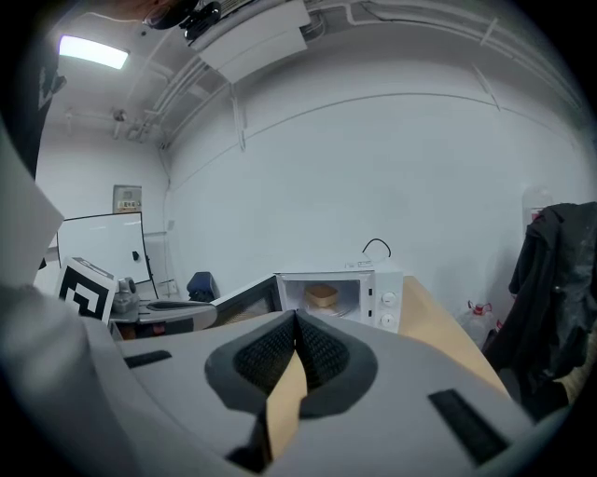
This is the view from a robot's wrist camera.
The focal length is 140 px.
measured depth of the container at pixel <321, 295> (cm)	58.4
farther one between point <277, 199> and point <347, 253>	point <277, 199>
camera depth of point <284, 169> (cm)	102.5
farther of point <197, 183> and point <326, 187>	point <197, 183>
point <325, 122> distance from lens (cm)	87.9
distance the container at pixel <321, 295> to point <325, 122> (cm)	116.7
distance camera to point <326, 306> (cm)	56.0
